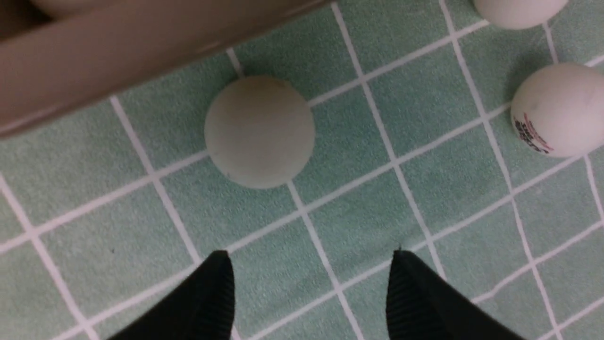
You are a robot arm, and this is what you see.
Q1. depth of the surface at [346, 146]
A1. Depth: 186 mm.

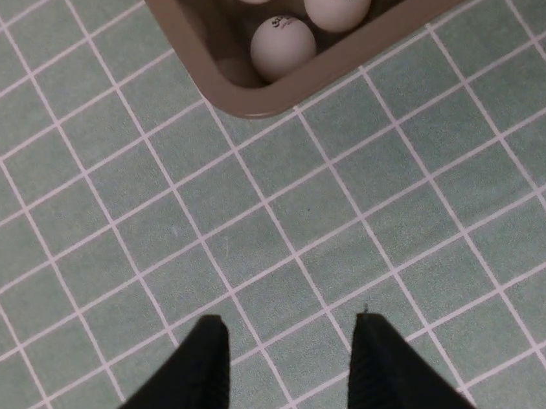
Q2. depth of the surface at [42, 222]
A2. Depth: 395 mm.

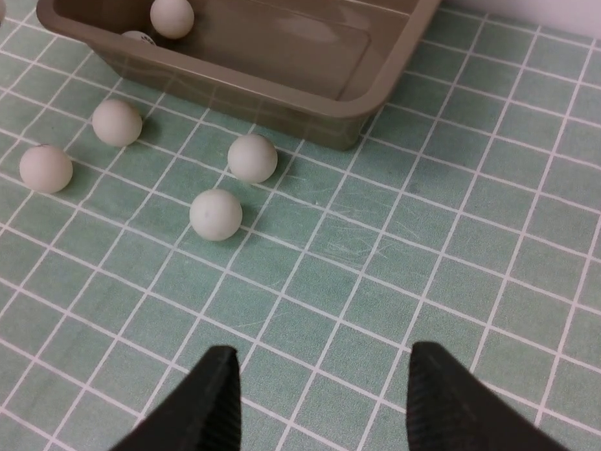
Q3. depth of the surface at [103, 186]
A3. Depth: 501 mm.

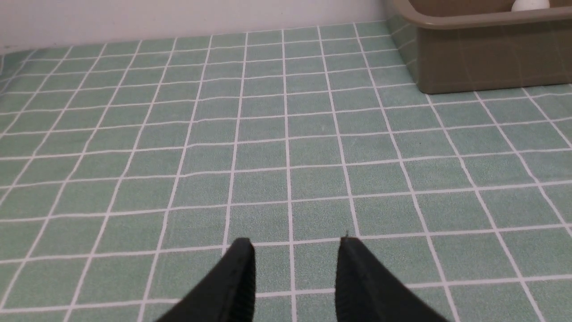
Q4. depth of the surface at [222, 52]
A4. Depth: 514 mm.

